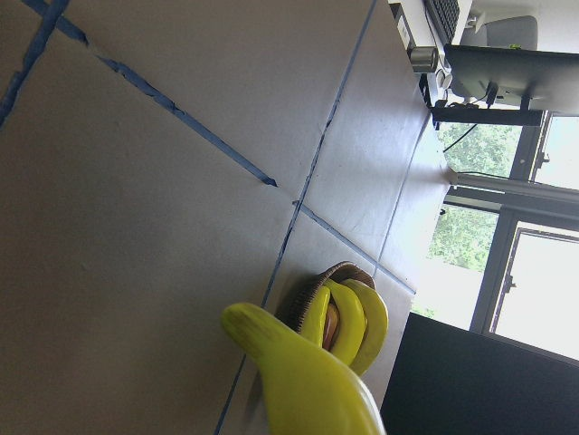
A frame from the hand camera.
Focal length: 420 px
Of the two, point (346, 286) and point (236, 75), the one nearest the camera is point (236, 75).
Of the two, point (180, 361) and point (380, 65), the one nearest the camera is point (180, 361).
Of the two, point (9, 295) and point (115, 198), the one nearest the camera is point (9, 295).
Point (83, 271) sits 0.357m from the camera.
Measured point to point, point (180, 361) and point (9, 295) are 0.214m apart.
